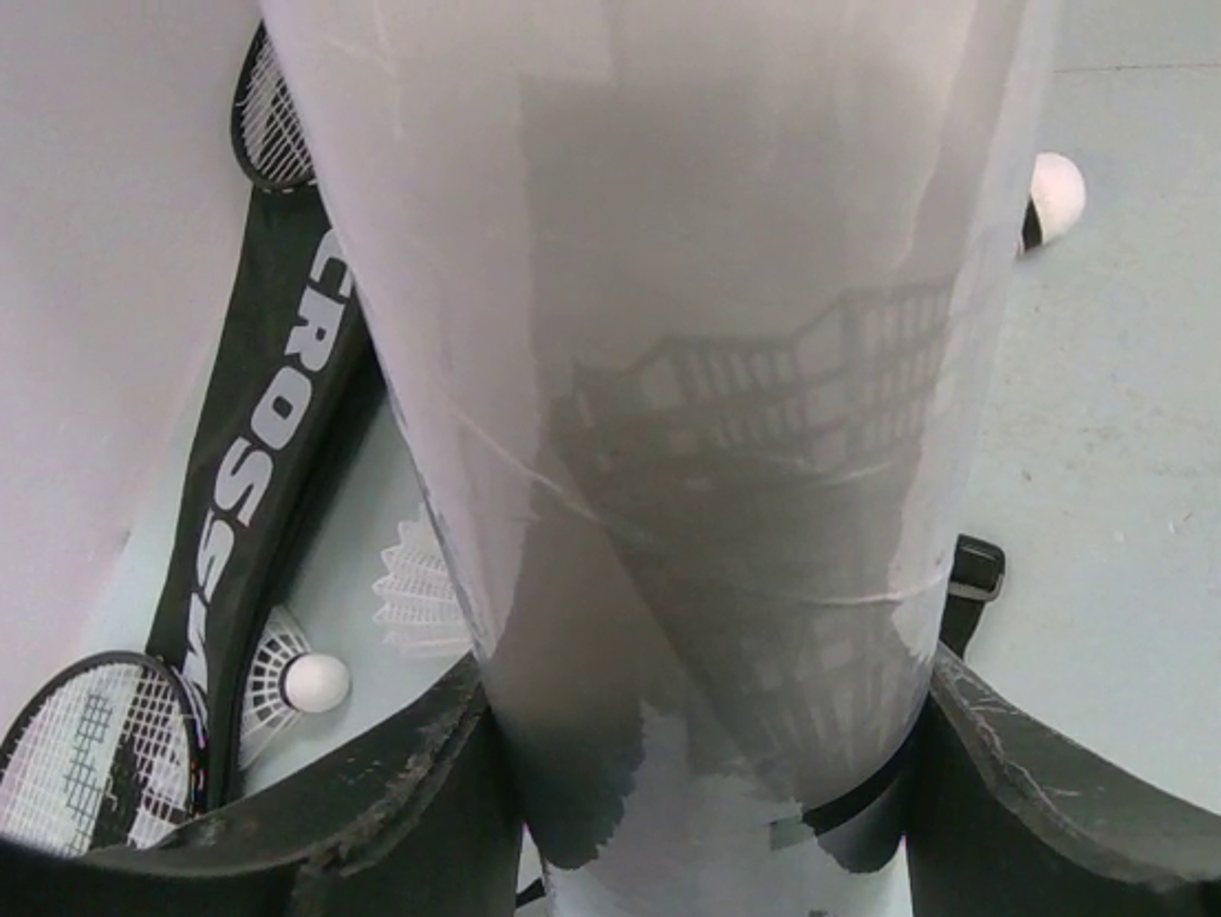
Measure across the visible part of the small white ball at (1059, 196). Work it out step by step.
Physical span ≈ 2.4 cm
Endpoints: (1048, 152), (1068, 231)
Apparent span = √((1068 − 1048)² + (231 − 152)²) = 81 px
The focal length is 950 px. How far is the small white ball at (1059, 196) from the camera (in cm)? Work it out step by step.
Depth = focal length × physical span / apparent span = 950 × 2.4 / 81 = 28.1 cm
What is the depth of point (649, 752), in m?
0.091
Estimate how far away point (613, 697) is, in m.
0.087
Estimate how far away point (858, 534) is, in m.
0.077
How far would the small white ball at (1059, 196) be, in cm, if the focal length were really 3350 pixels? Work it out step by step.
Depth = focal length × physical span / apparent span = 3350 × 2.4 / 81 = 99.3 cm
